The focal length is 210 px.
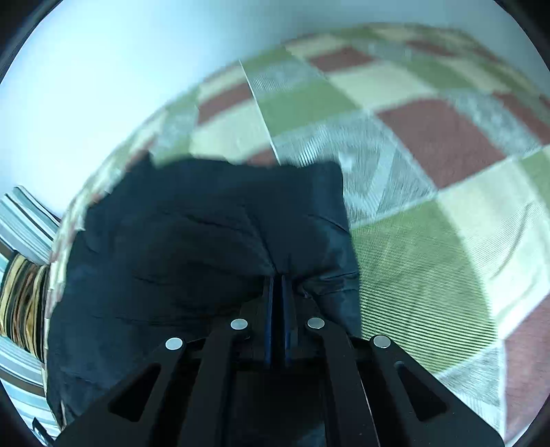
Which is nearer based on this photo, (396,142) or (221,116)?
(396,142)

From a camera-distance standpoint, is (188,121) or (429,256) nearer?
(429,256)

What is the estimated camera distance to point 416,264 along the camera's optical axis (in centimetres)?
10.5

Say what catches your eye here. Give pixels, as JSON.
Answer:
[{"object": "jacket", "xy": [193, 247]}]

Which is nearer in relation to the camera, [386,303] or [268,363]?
[268,363]

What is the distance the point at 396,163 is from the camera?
138 millimetres

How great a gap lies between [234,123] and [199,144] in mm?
54

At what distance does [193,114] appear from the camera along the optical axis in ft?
1.007

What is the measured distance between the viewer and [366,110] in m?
0.172

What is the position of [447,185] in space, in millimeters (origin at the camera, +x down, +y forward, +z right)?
(-33, 114, 123)

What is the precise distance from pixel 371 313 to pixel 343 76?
271 millimetres

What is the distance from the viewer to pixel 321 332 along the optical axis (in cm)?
6.9

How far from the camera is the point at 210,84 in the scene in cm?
35.9

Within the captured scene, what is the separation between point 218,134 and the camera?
240 millimetres

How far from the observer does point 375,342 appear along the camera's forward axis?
0.205ft

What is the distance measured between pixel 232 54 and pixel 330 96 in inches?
14.88

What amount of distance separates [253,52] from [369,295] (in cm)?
55.8

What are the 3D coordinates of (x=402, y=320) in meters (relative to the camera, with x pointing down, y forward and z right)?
(0.051, 0.096, 0.069)
